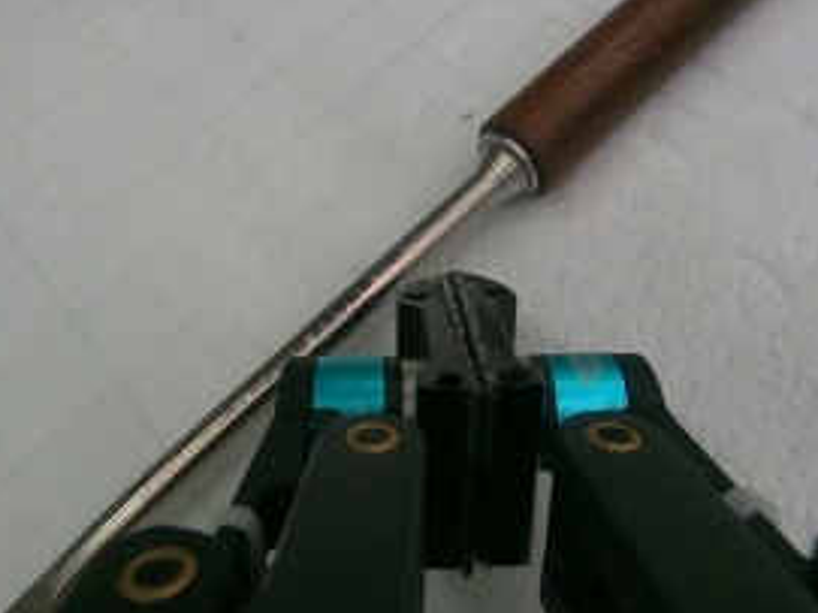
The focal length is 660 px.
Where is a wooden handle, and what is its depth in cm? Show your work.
Location: (571, 104)
Edges: (614, 9), (672, 70)
Span in pixels = √((672 − 614)² + (70 − 9)²) = 84 px
Physical span ≈ 1.6 cm
Distance from the camera = focal length × physical span / span in pixels = 660 × 1.6 / 84 = 12.6 cm
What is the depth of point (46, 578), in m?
0.10
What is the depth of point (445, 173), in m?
0.13
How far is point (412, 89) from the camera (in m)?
0.14
